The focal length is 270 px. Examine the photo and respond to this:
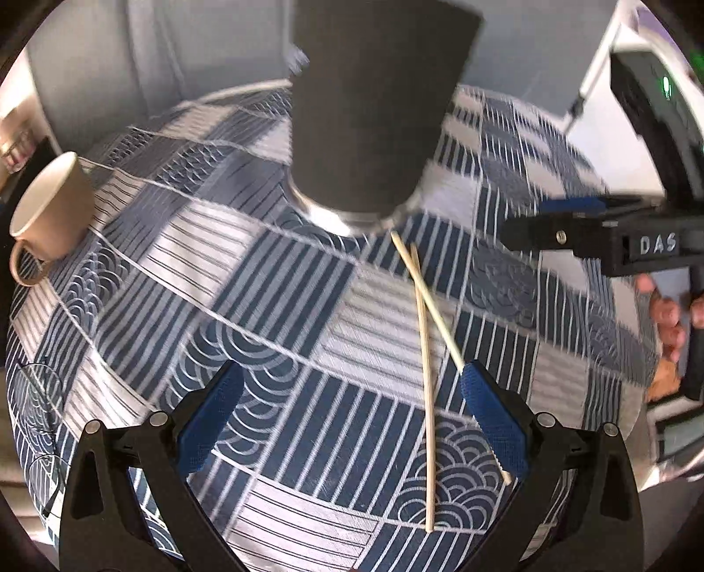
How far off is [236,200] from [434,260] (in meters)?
0.16

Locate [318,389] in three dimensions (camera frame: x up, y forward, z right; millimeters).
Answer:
(-56, 140, -18)

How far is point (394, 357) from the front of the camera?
0.15 meters

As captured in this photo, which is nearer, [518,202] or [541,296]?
[541,296]

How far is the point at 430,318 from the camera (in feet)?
0.55

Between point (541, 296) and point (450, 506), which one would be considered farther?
point (541, 296)

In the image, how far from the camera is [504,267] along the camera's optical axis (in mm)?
197

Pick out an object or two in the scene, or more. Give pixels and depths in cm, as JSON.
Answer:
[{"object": "patterned tablecloth", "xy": [263, 281], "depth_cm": 16.5}, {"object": "black holder", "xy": [374, 110], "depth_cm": 11.7}]

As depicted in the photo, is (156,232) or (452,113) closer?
(156,232)

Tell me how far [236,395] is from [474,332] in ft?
0.49

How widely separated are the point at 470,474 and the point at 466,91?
1.888 feet

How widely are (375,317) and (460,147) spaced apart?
245 mm

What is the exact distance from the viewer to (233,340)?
145mm

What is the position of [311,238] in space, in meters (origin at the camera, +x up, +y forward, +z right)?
(0.034, 0.184, -0.028)

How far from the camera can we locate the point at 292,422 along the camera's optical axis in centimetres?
13.0

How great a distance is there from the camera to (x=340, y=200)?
17.7 cm

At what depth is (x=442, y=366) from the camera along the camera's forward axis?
155mm

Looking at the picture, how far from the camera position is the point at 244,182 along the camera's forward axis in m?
0.20
